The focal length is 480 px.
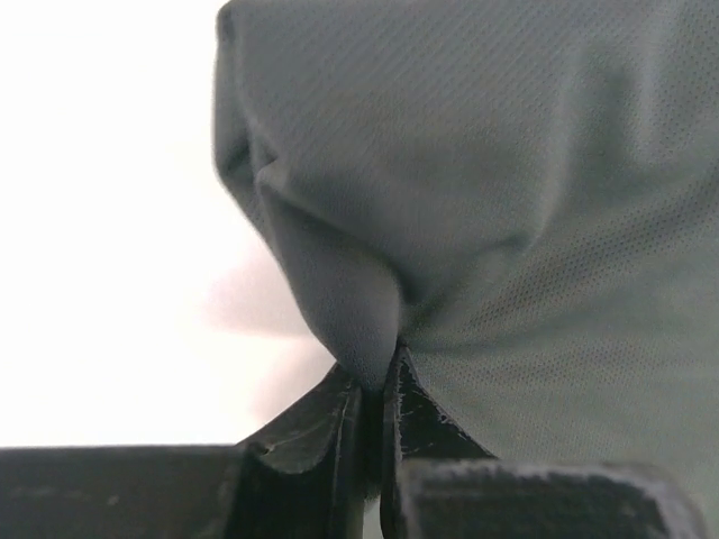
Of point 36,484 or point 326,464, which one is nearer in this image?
point 36,484

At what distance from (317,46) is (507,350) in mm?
97

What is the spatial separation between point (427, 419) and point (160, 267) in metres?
0.089

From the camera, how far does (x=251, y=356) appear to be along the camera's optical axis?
15.6 cm

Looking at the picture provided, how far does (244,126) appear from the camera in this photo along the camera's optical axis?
0.365 feet

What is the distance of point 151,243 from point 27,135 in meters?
0.036

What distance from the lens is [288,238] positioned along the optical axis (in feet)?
0.383

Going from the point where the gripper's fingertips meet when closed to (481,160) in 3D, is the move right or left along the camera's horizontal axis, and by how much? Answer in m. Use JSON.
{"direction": "right", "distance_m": 0.023}

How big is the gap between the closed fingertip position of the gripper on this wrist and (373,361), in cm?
2.4

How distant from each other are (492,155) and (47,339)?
137 millimetres

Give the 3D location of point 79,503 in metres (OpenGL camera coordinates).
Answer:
(-0.018, -0.015, -0.033)

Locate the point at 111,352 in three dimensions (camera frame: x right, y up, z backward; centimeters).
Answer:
(-7.5, -2.5, -15.3)

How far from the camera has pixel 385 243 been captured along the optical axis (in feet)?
0.392

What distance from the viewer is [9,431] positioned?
0.169 m

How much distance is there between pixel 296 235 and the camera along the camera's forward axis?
116mm

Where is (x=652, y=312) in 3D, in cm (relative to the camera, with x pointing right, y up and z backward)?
(8.8, -1.3, -13.7)

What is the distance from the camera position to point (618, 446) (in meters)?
0.164

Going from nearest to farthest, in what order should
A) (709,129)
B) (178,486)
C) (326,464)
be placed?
(178,486)
(326,464)
(709,129)

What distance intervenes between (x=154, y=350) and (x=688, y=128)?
162 millimetres

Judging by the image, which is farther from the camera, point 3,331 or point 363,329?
point 3,331

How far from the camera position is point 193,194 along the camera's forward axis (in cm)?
12.7

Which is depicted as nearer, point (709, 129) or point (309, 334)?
point (709, 129)

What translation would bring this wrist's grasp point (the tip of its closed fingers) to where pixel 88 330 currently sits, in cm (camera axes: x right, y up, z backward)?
(-8.6, 0.8, 0.0)

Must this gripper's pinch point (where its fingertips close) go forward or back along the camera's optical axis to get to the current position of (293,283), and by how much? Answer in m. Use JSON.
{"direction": "back", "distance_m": 0.028}

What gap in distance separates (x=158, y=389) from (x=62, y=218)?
0.062 meters

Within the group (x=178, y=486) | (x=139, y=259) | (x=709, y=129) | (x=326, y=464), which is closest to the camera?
(x=178, y=486)

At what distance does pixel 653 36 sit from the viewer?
10.5cm
